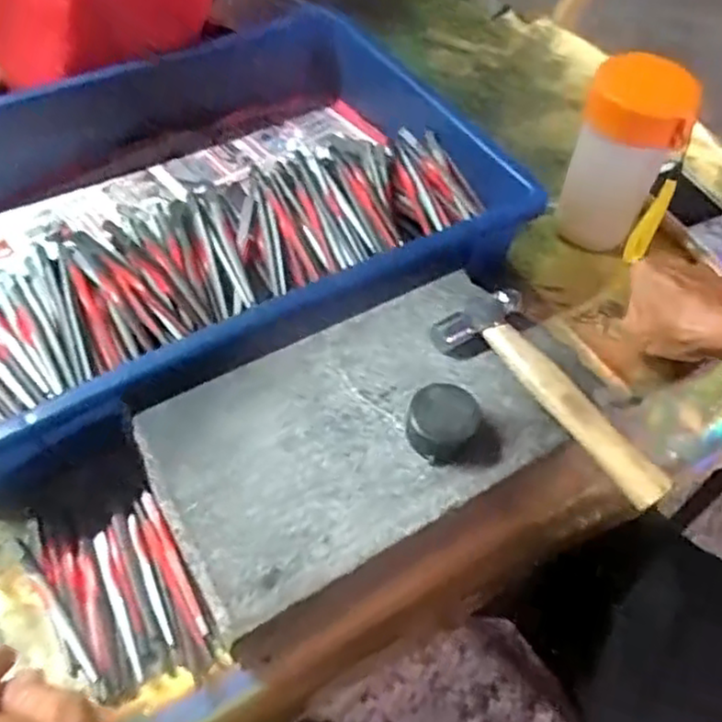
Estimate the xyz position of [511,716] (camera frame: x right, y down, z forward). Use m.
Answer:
(0.179, 0.424, 0.854)

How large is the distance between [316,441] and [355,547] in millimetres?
61

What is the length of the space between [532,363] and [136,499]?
0.23 meters

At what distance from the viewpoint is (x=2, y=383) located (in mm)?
399

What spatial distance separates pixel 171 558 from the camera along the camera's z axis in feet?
1.26

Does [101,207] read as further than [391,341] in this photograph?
Yes

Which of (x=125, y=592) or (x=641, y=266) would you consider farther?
(x=641, y=266)

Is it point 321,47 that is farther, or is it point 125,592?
point 321,47

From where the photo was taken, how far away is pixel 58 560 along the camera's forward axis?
0.38 meters

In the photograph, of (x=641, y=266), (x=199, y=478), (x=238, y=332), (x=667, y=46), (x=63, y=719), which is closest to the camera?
(x=63, y=719)

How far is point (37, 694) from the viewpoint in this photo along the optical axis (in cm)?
29.2

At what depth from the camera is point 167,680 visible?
0.36 metres

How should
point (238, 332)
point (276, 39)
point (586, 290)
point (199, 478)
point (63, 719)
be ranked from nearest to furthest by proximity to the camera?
point (63, 719), point (199, 478), point (238, 332), point (586, 290), point (276, 39)

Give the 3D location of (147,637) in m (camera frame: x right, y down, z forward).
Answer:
(-0.108, 0.140, 0.361)

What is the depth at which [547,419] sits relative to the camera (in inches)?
15.62

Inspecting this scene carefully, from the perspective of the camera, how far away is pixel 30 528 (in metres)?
0.40

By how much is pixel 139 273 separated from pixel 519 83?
446 mm

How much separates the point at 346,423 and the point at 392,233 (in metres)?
0.16

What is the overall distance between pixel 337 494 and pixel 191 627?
103mm

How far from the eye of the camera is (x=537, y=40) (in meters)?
0.73

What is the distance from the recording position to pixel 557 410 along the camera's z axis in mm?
391

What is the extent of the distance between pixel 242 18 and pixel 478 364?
443 mm

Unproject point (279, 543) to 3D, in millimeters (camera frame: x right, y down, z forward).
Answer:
(-39, 88, 345)
